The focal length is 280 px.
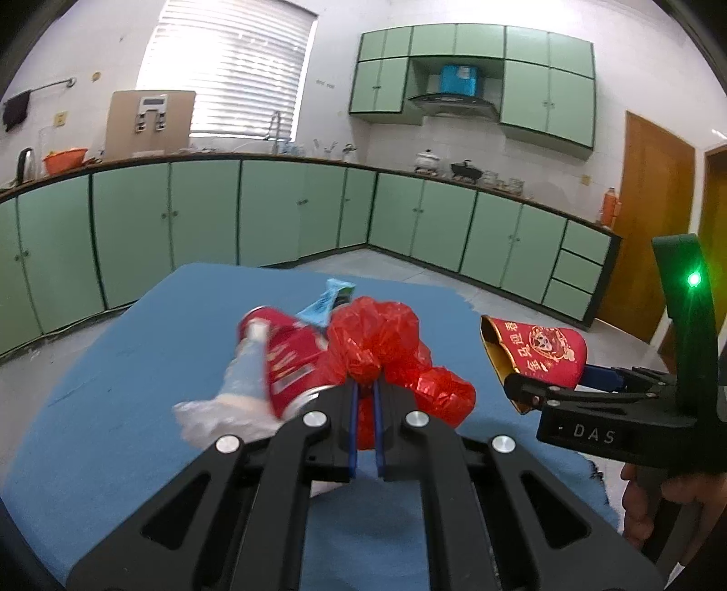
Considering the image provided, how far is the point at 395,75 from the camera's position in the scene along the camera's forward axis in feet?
6.656

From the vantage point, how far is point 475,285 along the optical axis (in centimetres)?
213.1

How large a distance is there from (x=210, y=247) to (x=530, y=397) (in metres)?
1.621

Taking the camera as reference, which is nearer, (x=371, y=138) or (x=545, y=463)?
(x=545, y=463)

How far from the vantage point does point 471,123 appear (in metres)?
2.185

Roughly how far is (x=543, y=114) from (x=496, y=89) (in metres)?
0.762

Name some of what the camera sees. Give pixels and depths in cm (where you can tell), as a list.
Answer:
- light blue wrapper (327, 305)
- blue mat (136, 364): 22.2 cm
- red can (291, 359): 23.2 cm
- crumpled red plastic bag (391, 346): 11.2 cm

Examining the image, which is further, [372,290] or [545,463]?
[372,290]

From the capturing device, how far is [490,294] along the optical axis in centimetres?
201.8

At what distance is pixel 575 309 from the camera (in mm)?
1669

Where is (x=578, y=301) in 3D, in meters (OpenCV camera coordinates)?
(1.568, 0.025, 1.640)

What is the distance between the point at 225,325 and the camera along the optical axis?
0.322 m

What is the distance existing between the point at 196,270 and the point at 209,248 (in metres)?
1.093

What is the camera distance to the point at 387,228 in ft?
8.118

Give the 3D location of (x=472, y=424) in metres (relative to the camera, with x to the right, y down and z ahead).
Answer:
(0.100, 0.119, 0.231)

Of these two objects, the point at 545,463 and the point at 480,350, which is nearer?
the point at 545,463

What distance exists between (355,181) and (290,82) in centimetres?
110.8

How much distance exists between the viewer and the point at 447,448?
0.064m
